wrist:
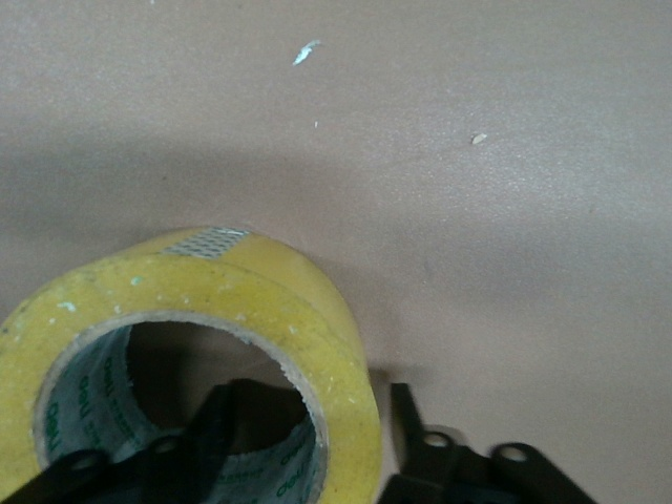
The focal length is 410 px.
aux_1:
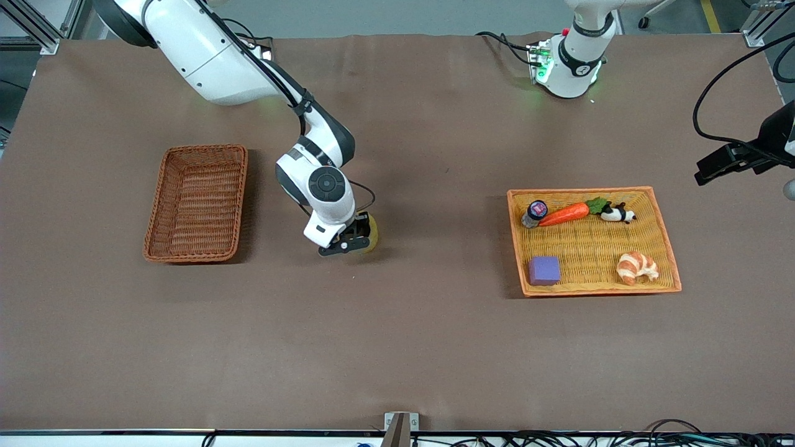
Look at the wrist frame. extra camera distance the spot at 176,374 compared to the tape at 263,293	5.1 cm.
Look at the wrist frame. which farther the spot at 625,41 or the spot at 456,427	The spot at 456,427.
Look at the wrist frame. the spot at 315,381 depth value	10.5 cm.
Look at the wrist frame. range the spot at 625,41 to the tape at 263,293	13.9 cm.
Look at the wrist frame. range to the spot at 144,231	13.8 cm.
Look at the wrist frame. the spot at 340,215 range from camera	13.9 cm.
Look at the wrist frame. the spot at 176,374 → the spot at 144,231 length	5.4 cm.
